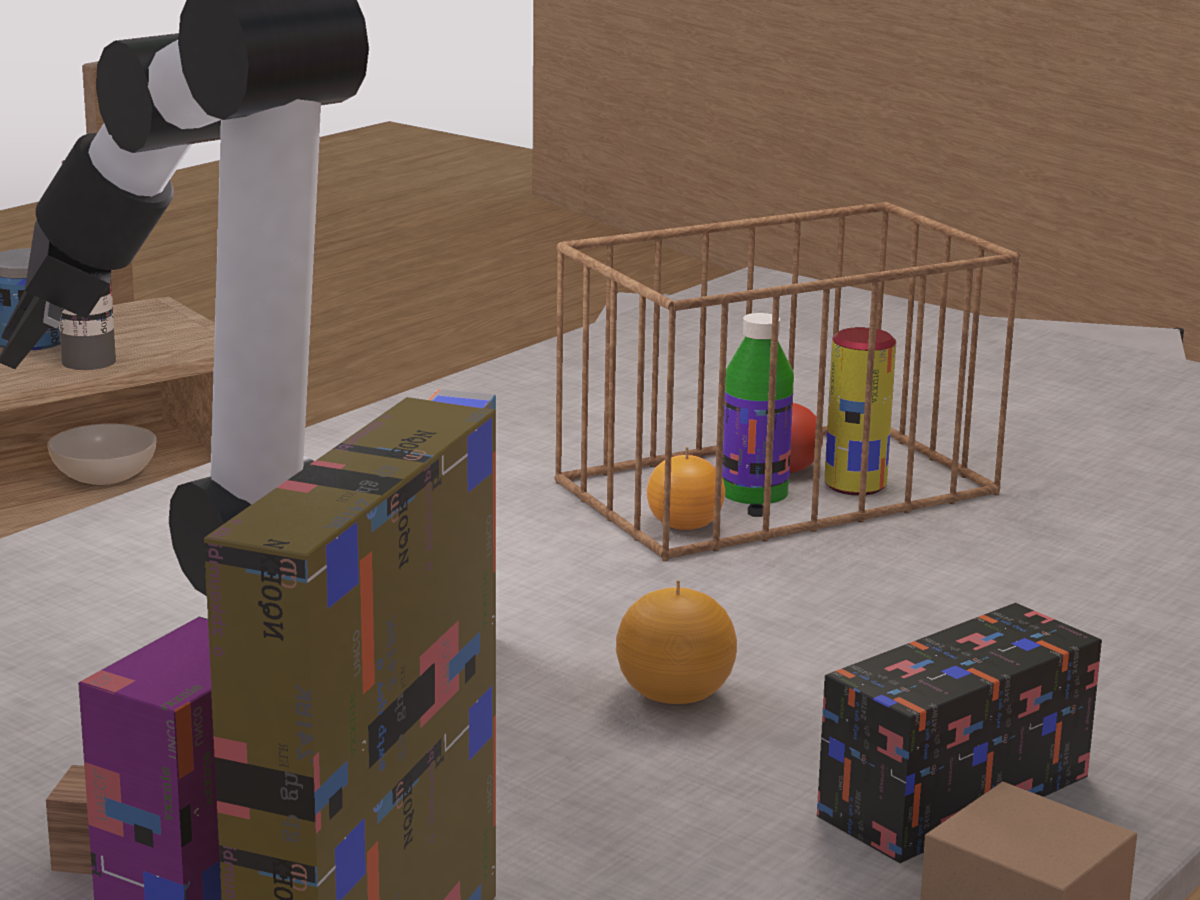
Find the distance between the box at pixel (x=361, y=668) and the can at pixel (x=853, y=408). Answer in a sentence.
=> That's roughly 0.86 metres.
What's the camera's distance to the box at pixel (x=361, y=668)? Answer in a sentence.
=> The camera is 1.06 metres from the box at pixel (x=361, y=668).
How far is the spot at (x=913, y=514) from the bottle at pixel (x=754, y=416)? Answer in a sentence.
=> I'd say 0.15 metres.
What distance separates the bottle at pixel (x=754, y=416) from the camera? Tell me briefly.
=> Around 1.82 metres.
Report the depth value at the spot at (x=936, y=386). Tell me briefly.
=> Approximately 1.93 metres.
